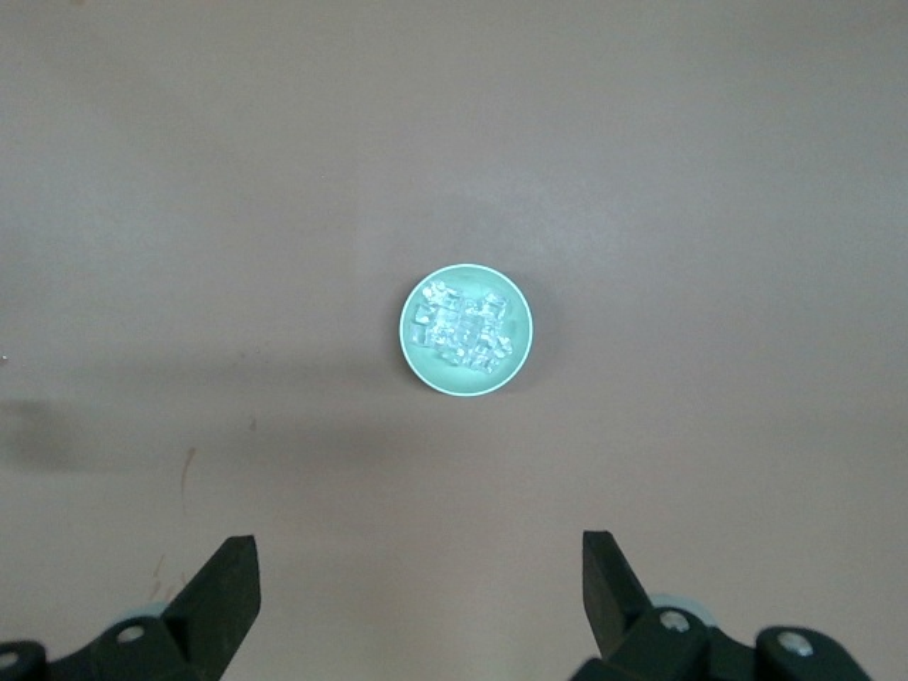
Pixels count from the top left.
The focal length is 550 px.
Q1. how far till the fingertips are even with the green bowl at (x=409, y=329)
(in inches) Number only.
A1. 16.5

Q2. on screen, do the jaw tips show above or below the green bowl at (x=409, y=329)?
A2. below

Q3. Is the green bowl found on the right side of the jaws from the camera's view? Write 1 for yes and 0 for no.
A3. 0

